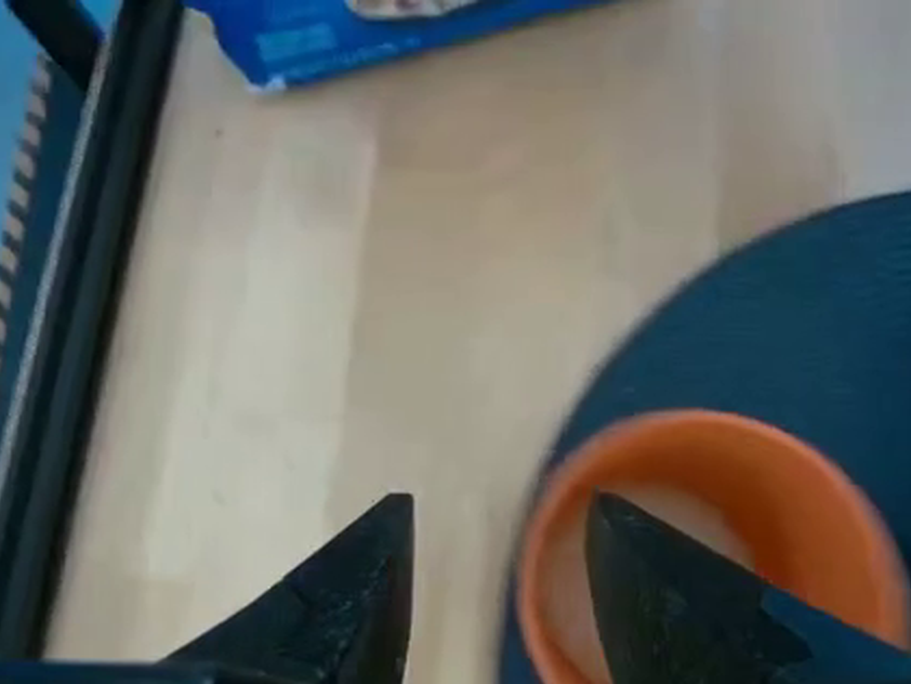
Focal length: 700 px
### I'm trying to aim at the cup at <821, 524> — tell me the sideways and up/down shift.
9.3 centimetres to the right, 4.0 centimetres down

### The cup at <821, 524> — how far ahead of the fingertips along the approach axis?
6.6 centimetres

